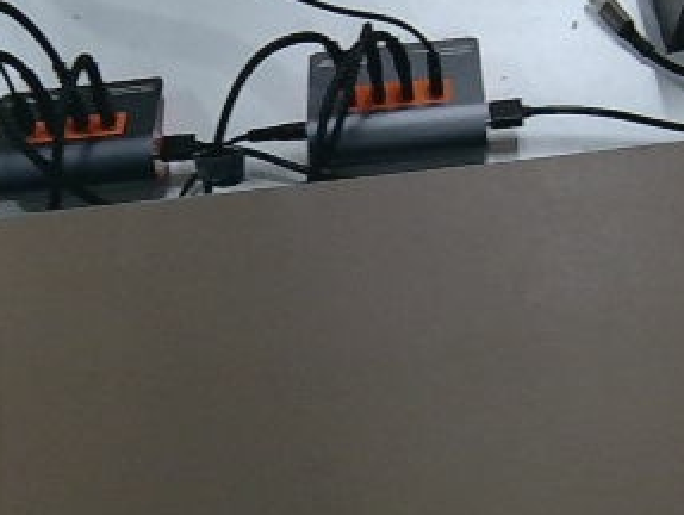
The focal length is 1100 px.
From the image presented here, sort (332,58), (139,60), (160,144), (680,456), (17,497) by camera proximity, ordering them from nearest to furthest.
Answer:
(680,456)
(17,497)
(332,58)
(160,144)
(139,60)

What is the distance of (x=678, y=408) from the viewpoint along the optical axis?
432 mm

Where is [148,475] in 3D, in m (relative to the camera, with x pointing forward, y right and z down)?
(0.450, -0.079, 0.089)

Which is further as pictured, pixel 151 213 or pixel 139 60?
pixel 139 60

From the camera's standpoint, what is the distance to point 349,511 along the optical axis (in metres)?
0.436

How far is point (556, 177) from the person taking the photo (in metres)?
0.470

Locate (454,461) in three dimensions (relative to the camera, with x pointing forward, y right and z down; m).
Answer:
(0.437, 0.045, 0.081)

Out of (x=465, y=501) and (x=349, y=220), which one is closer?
(x=465, y=501)

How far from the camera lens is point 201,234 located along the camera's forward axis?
482 mm

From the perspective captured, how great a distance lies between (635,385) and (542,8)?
25.3 cm

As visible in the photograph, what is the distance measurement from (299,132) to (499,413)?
0.657 feet

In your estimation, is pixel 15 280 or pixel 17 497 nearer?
pixel 17 497

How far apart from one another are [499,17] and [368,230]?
7.71 inches

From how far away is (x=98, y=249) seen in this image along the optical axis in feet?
1.593

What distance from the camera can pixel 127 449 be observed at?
45.5 centimetres

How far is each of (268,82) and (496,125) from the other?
0.131 meters

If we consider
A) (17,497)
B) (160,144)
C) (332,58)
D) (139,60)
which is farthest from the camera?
(139,60)

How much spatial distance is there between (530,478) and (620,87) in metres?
0.246

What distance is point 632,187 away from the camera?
1.522ft

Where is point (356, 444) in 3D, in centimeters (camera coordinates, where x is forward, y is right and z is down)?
(44.4, 0.6, 7.6)

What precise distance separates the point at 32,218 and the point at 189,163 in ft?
0.386

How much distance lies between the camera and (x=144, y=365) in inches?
18.34

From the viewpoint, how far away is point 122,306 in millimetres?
476
